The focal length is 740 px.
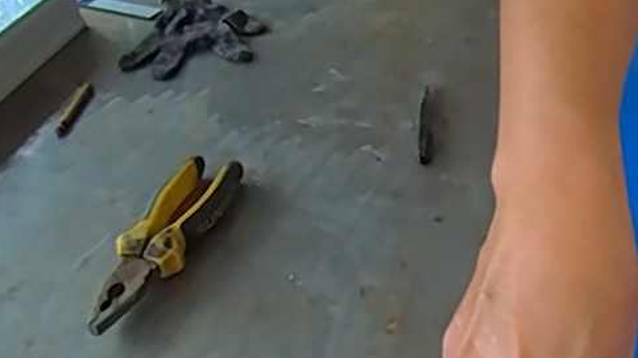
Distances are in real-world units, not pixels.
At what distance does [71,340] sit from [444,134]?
353 millimetres

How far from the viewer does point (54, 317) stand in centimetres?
52.1

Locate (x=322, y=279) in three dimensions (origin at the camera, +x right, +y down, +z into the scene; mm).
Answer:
(2, 73, 529)

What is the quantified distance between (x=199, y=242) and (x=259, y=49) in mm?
321

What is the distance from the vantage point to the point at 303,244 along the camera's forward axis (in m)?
0.56

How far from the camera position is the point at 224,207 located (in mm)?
584

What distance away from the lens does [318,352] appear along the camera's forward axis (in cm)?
47.6

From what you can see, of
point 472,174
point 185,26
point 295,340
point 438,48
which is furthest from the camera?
point 185,26

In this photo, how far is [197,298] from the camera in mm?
523

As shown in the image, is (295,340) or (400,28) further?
(400,28)

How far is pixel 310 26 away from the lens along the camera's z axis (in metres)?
0.87

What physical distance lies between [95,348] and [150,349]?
0.04 m

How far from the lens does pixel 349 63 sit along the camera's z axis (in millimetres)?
779

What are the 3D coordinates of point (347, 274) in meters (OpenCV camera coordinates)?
(0.020, 0.069, 0.531)

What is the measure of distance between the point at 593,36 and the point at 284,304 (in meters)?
0.28

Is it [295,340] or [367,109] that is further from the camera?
[367,109]

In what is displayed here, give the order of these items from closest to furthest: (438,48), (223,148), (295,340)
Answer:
(295,340) → (223,148) → (438,48)

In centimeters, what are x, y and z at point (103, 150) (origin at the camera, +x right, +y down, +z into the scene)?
(-19.9, -2.6, 67.9)

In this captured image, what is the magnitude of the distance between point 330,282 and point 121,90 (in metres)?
0.36

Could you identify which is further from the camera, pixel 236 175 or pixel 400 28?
pixel 400 28

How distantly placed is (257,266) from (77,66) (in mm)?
441

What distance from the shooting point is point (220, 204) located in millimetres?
580

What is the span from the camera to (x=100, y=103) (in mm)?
750
